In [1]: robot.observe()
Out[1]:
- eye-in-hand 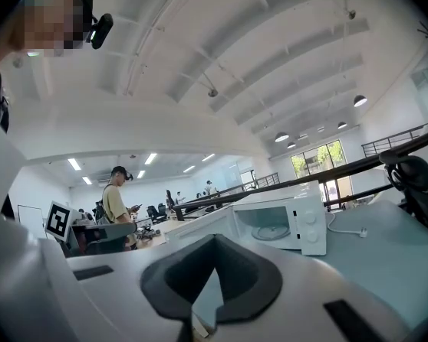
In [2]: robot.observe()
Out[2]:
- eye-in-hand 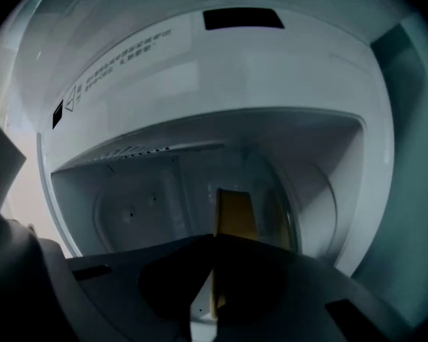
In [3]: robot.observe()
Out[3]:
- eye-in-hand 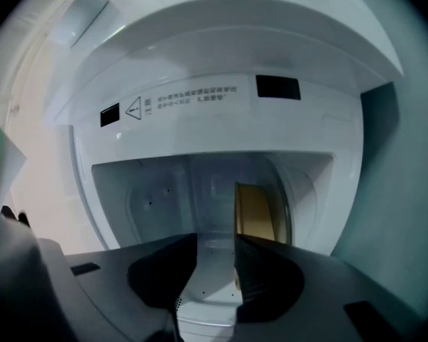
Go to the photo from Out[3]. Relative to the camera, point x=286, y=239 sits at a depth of 0.11 m.
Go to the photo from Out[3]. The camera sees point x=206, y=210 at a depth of 0.34 m.
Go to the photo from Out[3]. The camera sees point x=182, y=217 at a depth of 0.30 m.
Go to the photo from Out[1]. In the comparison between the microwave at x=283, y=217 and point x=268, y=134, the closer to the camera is the microwave at x=283, y=217.
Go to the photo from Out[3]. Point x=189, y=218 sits 0.33 m from the camera.
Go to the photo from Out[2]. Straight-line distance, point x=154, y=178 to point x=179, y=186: 0.07 m.
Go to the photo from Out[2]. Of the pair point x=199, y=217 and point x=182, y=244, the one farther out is point x=199, y=217.
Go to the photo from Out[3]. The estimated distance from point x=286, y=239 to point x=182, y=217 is 0.26 m.
